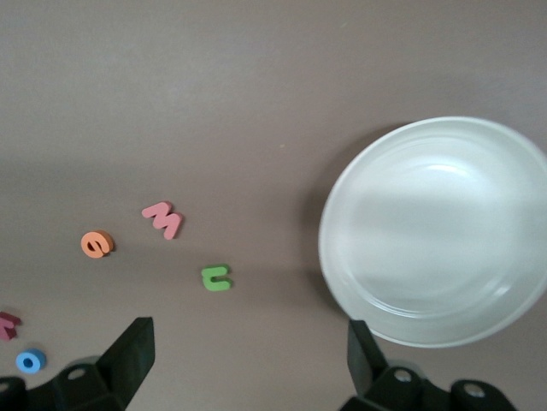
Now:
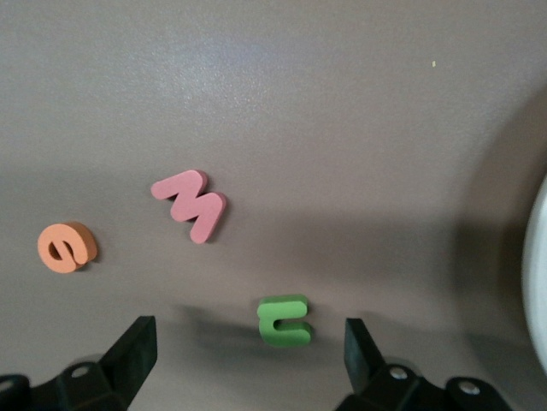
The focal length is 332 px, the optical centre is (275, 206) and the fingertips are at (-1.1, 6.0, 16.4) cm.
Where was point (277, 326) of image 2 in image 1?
[212, 280]
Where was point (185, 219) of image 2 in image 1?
[160, 227]
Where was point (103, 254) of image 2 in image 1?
[117, 247]
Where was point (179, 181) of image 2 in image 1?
[156, 208]
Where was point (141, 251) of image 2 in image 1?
[138, 244]
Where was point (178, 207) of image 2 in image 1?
[156, 221]
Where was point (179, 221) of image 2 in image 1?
[157, 228]
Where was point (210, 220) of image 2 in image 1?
[174, 227]
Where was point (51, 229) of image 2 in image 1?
[88, 234]
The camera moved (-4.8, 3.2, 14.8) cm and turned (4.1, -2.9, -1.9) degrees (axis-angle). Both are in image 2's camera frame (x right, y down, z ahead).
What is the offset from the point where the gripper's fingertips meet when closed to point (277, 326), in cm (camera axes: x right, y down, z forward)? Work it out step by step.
Same point in image 1: (212, 280)
Lens distortion: small
Corrected for the turn = (212, 280) rotated by (-4.1, 2.9, 1.9) degrees = (225, 303)
Parallax in x = 225 - 277 = -52 px
Pixels from centre = 225 - 275 = -50 px
Depth = (focal length * move right - pixels from centre * move ahead) / parallax = (332 * (-4.8) - (-50) * 14.8) / (-52) = (-1593.6 - (-740)) / (-52) = -853.6 / (-52) = 16.4 cm
Right of the camera = (x - centre x) * depth / focal length = (277 - 275) * 16.4 / 332 = 0.1 cm
Down from the camera = (y - centre y) * depth / focal length = (326 - 206) * 16.4 / 332 = 5.9 cm
Offset = (right, down, depth) - fingertips = (0.1, 5.9, 16.4) - (-1.1, 6.0, 16.4) = (1.2, -0.1, 0.0) cm
Is that point where the fingertips would close? yes
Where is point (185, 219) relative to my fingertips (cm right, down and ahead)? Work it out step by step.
Same point in image 1: (160, 227)
Lens distortion: small
Corrected for the turn = (160, 227) rotated by (-4.1, 2.9, 1.9) degrees = (177, 247)
Parallax in y = 247 - 219 = 28 px
Pixels from centre = 247 - 206 = 41 px
Depth = (focal length * move down - pixels from centre * move ahead) / parallax = (332 * 3.2 - 41 * 14.8) / 28 = (1062.4 - 606.8) / 28 = 455.6 / 28 = 16.3 cm
Right of the camera = (x - centre x) * depth / focal length = (185 - 275) * 16.3 / 332 = -4.4 cm
Down from the camera = (y - centre y) * depth / focal length = (219 - 206) * 16.3 / 332 = 0.6 cm
Offset = (right, down, depth) - fingertips = (-4.4, 0.6, 16.3) - (-1.1, 6.0, 16.4) = (-3.3, -5.4, -0.1) cm
Is that point where the fingertips would close? no
